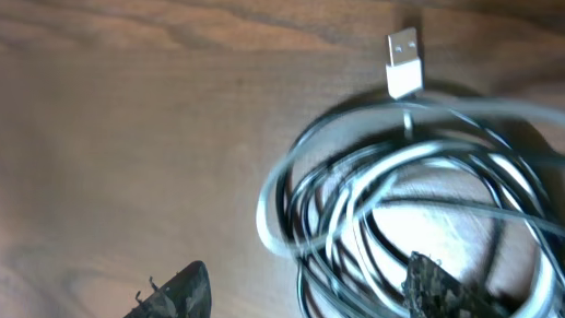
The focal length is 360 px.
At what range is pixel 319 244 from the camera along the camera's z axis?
196 mm

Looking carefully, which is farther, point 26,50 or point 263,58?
point 26,50

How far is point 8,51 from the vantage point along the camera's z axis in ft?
0.931

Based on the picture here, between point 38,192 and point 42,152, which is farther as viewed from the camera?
point 38,192

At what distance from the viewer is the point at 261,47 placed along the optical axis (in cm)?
18.2

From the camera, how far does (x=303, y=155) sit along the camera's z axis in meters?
0.187

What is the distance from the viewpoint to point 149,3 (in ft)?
0.682

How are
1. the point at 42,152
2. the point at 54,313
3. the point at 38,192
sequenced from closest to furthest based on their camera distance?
the point at 42,152
the point at 38,192
the point at 54,313

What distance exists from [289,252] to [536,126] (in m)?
0.139

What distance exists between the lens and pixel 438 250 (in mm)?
165

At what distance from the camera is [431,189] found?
0.160 meters

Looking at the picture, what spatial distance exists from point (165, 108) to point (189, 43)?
4.5 cm

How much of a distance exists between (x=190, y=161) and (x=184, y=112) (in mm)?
31

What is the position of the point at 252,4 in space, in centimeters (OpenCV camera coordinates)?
(-1.4, -7.6, 17.8)

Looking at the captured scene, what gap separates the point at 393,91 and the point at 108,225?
244 millimetres

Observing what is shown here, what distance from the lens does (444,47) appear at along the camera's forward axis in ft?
0.469

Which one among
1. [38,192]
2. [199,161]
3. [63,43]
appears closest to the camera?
[199,161]

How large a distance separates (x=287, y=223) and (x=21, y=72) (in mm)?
244

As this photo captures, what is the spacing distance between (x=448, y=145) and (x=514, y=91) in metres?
0.032

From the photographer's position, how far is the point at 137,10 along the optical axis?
0.213 metres

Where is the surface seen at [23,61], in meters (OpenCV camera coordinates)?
(-0.196, -0.074, 0.278)

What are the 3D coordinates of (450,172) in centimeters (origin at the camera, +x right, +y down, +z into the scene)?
(7.5, 0.6, 15.4)

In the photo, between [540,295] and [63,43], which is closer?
[540,295]
